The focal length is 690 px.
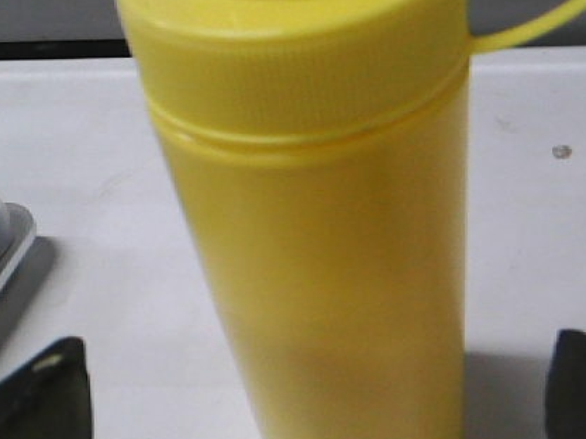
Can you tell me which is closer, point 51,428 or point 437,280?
point 51,428

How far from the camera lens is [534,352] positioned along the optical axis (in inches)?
9.79

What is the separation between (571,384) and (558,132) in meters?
0.251

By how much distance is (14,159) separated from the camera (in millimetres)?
375

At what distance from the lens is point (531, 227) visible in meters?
0.290

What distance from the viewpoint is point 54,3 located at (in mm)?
421

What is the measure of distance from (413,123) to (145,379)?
0.187 m

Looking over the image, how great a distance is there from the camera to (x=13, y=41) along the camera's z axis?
0.452 meters

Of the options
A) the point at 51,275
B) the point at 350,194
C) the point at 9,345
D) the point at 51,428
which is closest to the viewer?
the point at 51,428

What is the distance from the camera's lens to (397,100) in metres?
0.107

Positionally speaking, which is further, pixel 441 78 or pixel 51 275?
pixel 51 275

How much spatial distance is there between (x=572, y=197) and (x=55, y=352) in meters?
0.248

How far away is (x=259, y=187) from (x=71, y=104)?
322 millimetres

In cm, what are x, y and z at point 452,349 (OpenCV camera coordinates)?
(4.0, 3.3, 17.3)

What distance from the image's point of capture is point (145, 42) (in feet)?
0.357

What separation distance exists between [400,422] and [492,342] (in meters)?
0.090

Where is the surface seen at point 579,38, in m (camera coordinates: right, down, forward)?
(0.160, -0.101, 0.381)

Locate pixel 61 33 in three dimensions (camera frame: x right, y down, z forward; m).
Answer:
(-0.145, -0.117, 0.440)

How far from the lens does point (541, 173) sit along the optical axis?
31.1 centimetres

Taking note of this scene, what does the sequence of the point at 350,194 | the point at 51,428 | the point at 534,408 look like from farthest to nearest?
the point at 534,408
the point at 350,194
the point at 51,428

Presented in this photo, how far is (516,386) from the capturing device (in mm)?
240

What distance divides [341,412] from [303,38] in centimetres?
10.1

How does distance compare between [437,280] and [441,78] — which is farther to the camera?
[437,280]
